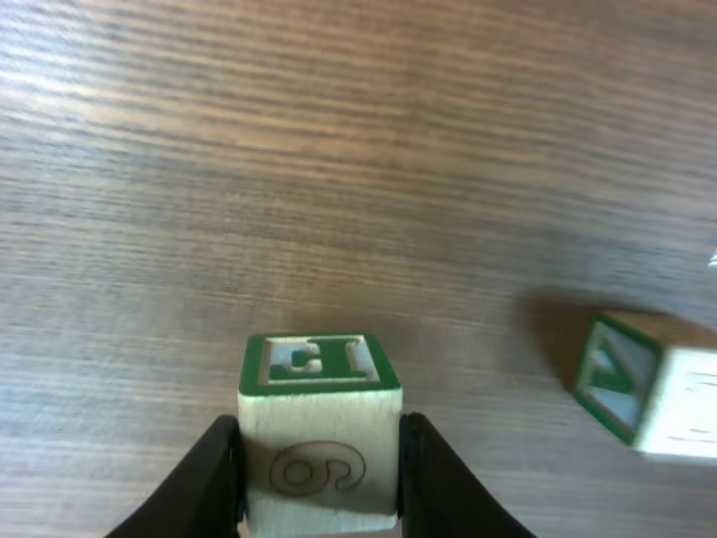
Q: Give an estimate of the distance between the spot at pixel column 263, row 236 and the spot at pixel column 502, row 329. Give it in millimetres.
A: 74
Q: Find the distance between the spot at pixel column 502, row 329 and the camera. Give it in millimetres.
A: 145
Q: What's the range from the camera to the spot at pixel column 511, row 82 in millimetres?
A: 129
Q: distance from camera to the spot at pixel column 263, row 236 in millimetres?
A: 128
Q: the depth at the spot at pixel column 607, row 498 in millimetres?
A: 166
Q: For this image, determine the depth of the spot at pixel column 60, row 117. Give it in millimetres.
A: 114
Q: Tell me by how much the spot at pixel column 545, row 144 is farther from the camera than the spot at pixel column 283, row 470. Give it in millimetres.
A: 46
